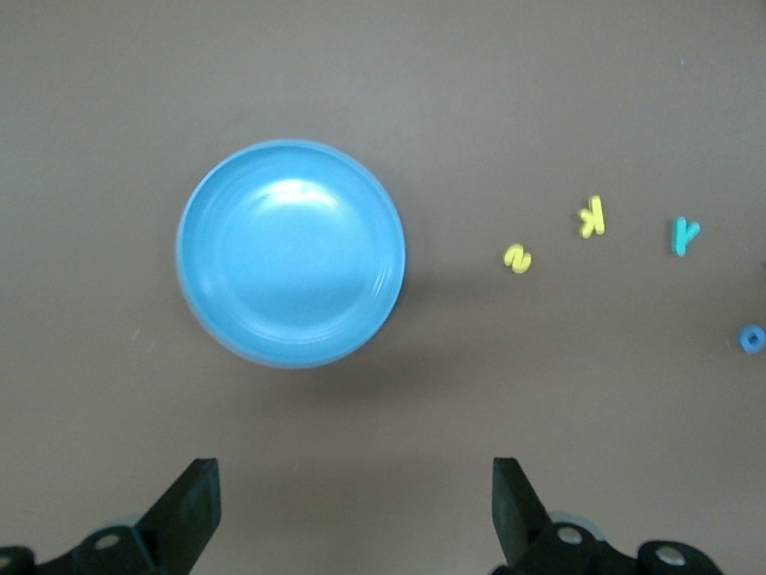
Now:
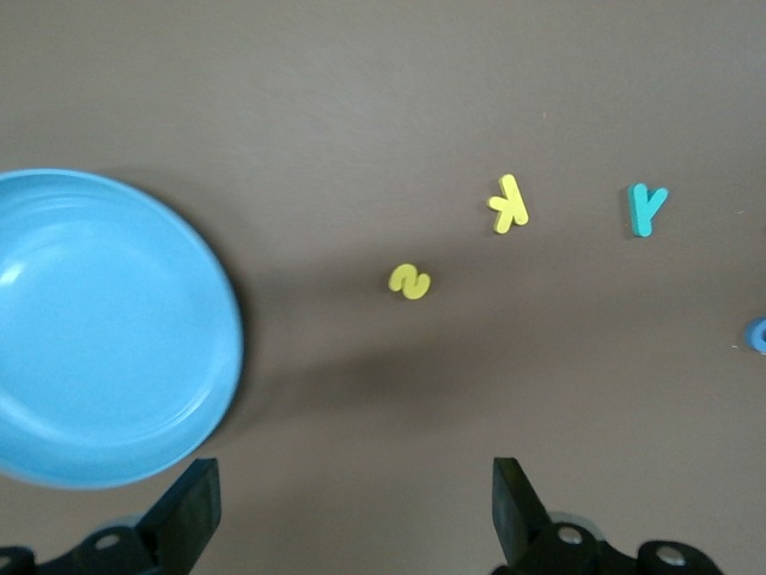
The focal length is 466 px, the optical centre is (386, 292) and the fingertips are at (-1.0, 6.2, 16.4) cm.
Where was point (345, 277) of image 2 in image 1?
[474, 248]
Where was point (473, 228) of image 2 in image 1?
[566, 230]
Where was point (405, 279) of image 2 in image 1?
[515, 255]
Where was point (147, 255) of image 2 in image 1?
[349, 209]
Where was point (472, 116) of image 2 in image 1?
[578, 152]
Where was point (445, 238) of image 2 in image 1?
[546, 234]
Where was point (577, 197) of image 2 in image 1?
[639, 220]
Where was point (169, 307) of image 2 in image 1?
[353, 245]
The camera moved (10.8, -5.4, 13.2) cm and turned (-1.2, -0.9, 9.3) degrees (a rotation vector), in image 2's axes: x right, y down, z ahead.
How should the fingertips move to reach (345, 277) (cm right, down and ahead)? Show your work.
In image 1: (474, 248)
Lens distortion: small
Without the rotation = (474, 248) rotated by (1.2, 0.9, -9.3) degrees = (473, 224)
Shift in x = 473 − 345 = 128 px
Pixels from centre = 473 − 386 = 87 px
Depth = (focal length × move right − pixels from centre × move ahead) / shift = (466 × 10.8 − 87 × 13.2) / 128 = (5032.8 − 1148.4) / 128 = 3884.4 / 128 = 30.3 cm
Right of the camera = (x − centre x) × depth / focal length = (345 − 386) × 30.3 / 466 = -2.7 cm
Down from the camera = (y − centre y) × depth / focal length = (277 − 292) × 30.3 / 466 = -1.0 cm
From the fingertips = (right, down, depth) − fingertips = (-2.7, -1.0, 30.3) − (-1.0, 6.2, 16.4) = (-1.7, -7.2, 13.9) cm
Is that point where the fingertips would close? no
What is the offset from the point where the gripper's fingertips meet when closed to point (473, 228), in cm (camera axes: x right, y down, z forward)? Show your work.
In image 1: (566, 230)
Lens distortion: small
Without the rotation = (566, 230) rotated by (1.2, 0.9, -9.3) degrees = (562, 190)
Shift in x = 562 − 473 = 89 px
Pixels from centre = 562 − 386 = 176 px
Depth = (focal length × move right − pixels from centre × move ahead) / shift = (466 × 10.8 − 176 × 13.2) / 89 = (5032.8 − 2323.2) / 89 = 2709.6 / 89 = 30.4 cm
Right of the camera = (x − centre x) × depth / focal length = (473 − 386) × 30.4 / 466 = 5.7 cm
Down from the camera = (y − centre y) × depth / focal length = (228 − 292) × 30.4 / 466 = -4.2 cm
From the fingertips = (right, down, depth) − fingertips = (5.7, -4.2, 30.4) − (-1.0, 6.2, 16.4) = (6.7, -10.4, 14.0) cm
Is that point where the fingertips would close? no
